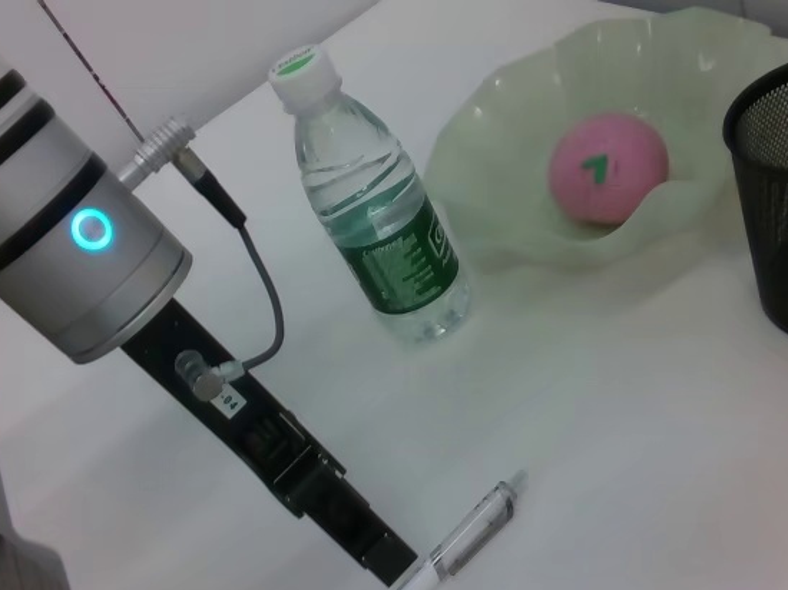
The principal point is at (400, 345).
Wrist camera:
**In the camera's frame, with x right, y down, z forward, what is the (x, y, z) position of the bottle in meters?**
(-0.019, -0.083, 0.454)

